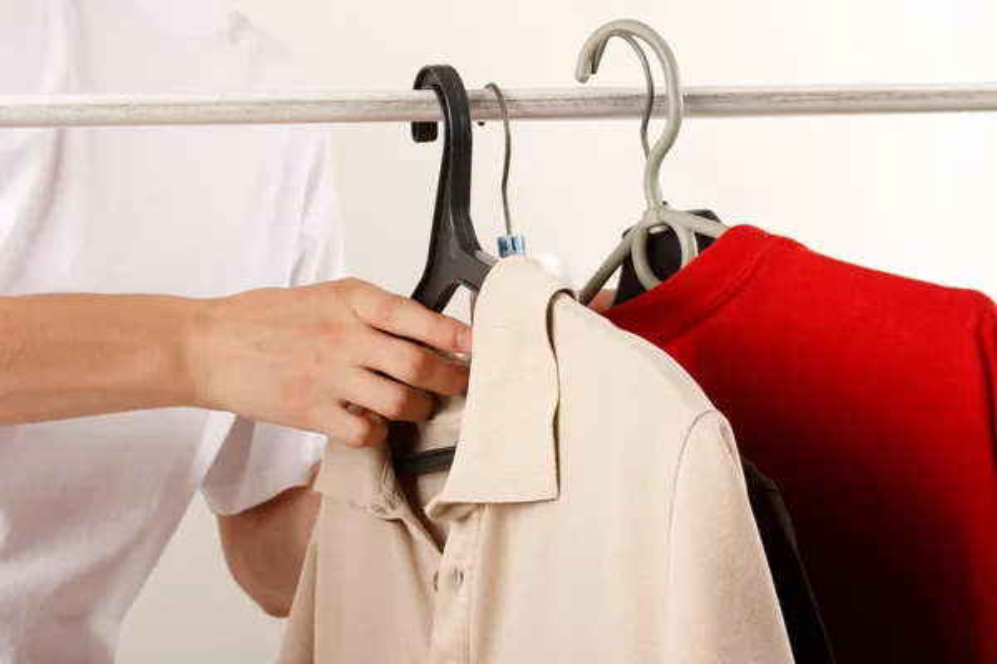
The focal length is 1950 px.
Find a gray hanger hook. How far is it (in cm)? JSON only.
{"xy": [670, 88], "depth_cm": 103.0}
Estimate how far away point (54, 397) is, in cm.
104.2
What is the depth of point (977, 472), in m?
0.932
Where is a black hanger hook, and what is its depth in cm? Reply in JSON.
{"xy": [451, 131], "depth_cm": 99.2}
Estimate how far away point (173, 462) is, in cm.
134.6
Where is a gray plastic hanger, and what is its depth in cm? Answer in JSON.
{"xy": [652, 163], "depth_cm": 104.7}
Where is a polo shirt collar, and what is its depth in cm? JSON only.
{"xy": [489, 409], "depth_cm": 92.4}
